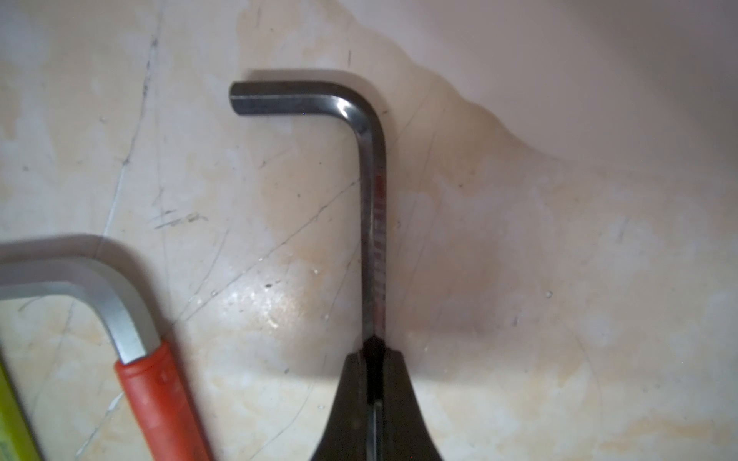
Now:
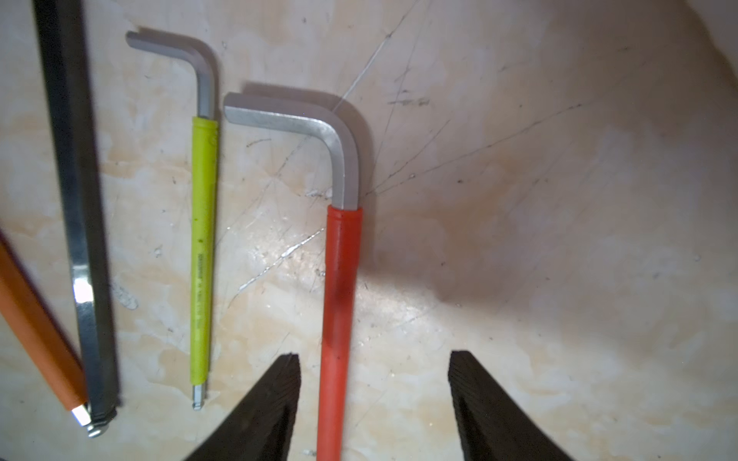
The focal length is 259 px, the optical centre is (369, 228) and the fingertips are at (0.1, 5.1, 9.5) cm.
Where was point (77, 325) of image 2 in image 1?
out of view
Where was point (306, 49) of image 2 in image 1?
[40, 196]
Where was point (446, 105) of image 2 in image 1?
[219, 214]
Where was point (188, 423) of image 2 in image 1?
out of view
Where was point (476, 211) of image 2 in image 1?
[298, 310]
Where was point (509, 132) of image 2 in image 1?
[298, 224]
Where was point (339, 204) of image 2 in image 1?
[134, 354]
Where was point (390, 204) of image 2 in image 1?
[203, 328]
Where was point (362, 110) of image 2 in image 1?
[130, 242]
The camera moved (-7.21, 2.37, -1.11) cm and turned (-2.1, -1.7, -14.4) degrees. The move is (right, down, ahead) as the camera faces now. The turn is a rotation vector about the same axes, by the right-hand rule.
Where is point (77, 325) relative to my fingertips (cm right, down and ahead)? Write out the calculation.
In image 1: out of view, so can't triangulate
Depth by eye ≈ 12.5 cm
Right of the camera ≈ -14.1 cm
Down from the camera ≈ 4.4 cm
From the fingertips = (right, down, depth) - fingertips = (-14.1, 4.4, 12.5) - (0.1, 5.1, 9.5) = (-14.2, -0.7, 3.0) cm
If I closed now, would that point be between the fingertips? no
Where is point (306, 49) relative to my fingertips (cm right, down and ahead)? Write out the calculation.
In image 1: (40, 196)
Lens distortion: small
Corrected for the turn = (40, 196) rotated by (2.1, 1.7, 14.4) degrees = (75, 110)
Parallax in x = 75 - 306 = -231 px
Pixels from centre = 75 - 369 = -294 px
Depth = (focal length * move right - pixels from centre * move ahead) / parallax = (259 * (-7.21) - (-294) * (-1.11)) / (-231) = (-1867.39 - 326.34) / (-231) = -2193.73 / (-231) = 9.5 cm
Right of the camera ≈ -2.3 cm
Down from the camera ≈ -6.1 cm
From the fingertips = (right, down, depth) - fingertips = (-2.3, -6.1, 9.5) - (0.1, 5.1, 9.5) = (-2.4, -11.2, 0.0) cm
If I closed now, would that point be between the fingertips? no
